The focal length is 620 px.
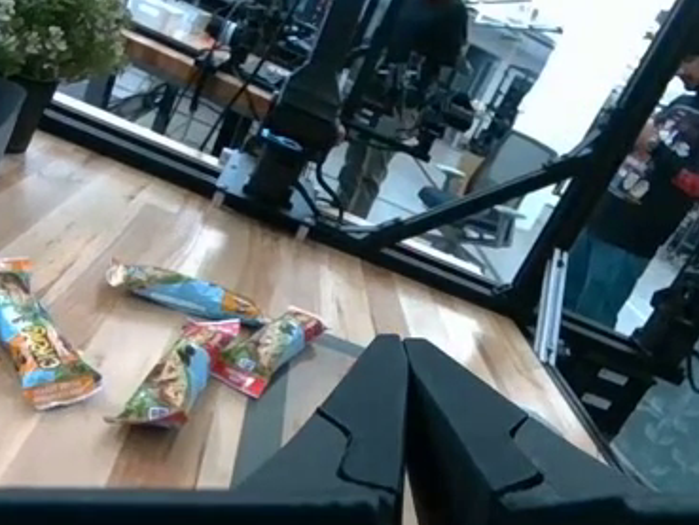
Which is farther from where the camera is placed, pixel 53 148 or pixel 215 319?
pixel 53 148

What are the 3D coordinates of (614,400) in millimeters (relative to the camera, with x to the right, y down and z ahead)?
(379, 198, 870)

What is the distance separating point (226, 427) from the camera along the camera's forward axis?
0.381 metres

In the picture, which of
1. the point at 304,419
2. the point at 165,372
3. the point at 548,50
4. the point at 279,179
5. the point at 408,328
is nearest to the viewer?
the point at 165,372

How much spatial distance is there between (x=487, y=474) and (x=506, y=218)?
80.0cm

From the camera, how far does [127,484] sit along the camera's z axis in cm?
30.9

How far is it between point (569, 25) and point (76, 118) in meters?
3.449

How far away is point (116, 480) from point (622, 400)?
0.763m

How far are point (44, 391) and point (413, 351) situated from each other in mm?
295

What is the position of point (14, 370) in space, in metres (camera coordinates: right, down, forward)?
(-0.190, 0.061, 0.347)

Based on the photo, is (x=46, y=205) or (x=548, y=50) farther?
(x=548, y=50)

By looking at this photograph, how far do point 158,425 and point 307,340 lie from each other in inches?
7.22

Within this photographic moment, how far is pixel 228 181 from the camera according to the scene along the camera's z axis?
72.3 cm

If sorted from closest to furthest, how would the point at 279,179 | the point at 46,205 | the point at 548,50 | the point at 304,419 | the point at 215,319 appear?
the point at 304,419 < the point at 215,319 < the point at 46,205 < the point at 279,179 < the point at 548,50

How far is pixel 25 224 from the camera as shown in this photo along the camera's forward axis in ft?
1.628

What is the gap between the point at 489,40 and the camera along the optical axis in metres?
3.628

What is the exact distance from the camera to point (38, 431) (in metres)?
0.316

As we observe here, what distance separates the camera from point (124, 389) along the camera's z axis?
0.371 m

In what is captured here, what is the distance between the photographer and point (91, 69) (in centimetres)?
55.4

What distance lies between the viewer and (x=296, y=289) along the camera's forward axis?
609 mm

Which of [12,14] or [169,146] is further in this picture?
[169,146]

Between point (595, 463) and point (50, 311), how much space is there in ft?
1.358

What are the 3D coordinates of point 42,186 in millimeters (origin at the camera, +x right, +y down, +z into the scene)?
(-286, -71, 572)
